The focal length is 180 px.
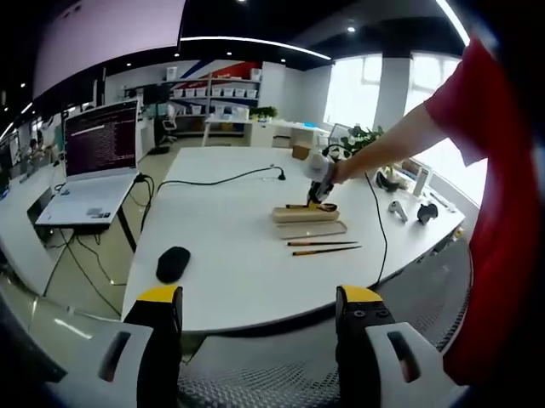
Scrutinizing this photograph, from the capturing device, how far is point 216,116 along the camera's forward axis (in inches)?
133.71

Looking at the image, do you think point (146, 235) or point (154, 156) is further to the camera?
point (154, 156)

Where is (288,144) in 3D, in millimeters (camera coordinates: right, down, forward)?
(542, -1573, 4466)

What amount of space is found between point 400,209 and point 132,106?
1.14 meters

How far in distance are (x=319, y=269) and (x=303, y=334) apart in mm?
174

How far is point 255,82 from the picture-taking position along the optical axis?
4640 millimetres

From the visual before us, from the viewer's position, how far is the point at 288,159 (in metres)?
1.13

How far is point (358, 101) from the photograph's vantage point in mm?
2895

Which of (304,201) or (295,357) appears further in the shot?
(304,201)

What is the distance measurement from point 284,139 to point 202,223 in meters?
4.82

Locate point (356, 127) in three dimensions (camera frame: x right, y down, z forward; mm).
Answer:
(586, -517, 1000)

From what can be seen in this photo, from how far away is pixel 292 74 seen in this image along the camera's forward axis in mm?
4717

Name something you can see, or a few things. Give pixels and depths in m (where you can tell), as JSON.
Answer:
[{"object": "flat tray", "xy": [312, 229], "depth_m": 0.536}, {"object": "case", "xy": [298, 216], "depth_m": 0.560}, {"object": "black mouse", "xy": [173, 263], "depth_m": 0.335}, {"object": "black cable", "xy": [222, 180]}, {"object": "open laptop", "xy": [95, 161]}, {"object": "chopsticks", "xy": [324, 251], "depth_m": 0.464}]

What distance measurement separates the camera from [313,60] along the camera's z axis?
3953 mm

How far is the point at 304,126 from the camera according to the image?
3431 millimetres

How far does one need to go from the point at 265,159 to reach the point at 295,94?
206.45 inches

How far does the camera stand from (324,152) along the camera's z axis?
0.44 m

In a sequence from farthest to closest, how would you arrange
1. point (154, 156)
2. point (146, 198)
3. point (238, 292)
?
point (154, 156) → point (146, 198) → point (238, 292)
